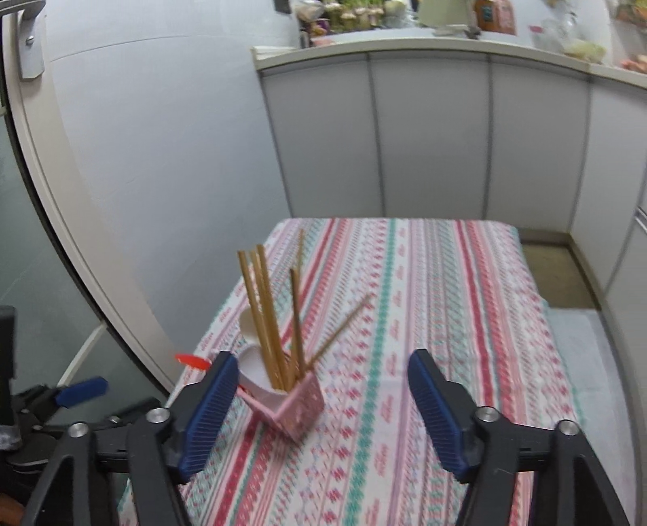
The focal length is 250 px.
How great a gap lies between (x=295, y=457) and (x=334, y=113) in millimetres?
1021

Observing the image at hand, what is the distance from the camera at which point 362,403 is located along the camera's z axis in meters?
0.33

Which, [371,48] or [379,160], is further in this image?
[379,160]

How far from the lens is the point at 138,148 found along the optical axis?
48.3 centimetres

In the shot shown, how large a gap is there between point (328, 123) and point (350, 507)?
3.552 ft

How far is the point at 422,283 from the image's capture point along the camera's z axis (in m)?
0.49

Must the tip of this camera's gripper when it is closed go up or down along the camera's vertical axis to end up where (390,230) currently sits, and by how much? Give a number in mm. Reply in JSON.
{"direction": "up", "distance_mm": 128}

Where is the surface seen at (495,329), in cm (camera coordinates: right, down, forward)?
(27.1, 9.6, 37.8)

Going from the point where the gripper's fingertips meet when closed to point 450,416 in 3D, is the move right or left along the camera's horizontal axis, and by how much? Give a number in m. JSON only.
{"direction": "right", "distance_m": 0.037}

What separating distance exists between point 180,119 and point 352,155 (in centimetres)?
63.6

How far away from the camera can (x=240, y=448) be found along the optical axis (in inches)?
11.50

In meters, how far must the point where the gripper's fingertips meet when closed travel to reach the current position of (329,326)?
0.32

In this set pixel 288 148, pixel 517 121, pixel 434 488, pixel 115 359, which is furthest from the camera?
pixel 288 148

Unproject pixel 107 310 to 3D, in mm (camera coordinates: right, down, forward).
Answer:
(-379, 72, 369)

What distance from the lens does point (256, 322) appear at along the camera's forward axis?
29.2 cm

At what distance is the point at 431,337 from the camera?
0.39m

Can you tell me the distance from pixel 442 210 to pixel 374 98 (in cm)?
49.9

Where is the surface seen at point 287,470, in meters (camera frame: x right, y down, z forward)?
(-0.046, 0.241, 0.267)

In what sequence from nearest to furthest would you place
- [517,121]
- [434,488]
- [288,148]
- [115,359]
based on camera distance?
1. [434,488]
2. [115,359]
3. [517,121]
4. [288,148]

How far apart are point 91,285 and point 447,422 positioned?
50.6 cm

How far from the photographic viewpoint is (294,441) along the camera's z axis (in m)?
0.29

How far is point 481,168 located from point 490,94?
11.26 inches

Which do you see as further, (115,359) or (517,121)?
(517,121)

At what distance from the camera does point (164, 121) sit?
0.54 m

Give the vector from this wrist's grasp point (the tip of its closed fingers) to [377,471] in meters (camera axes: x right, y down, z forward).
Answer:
(0.058, 0.198, 0.126)

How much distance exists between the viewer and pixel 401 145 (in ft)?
2.98

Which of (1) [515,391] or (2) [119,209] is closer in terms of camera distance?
(1) [515,391]
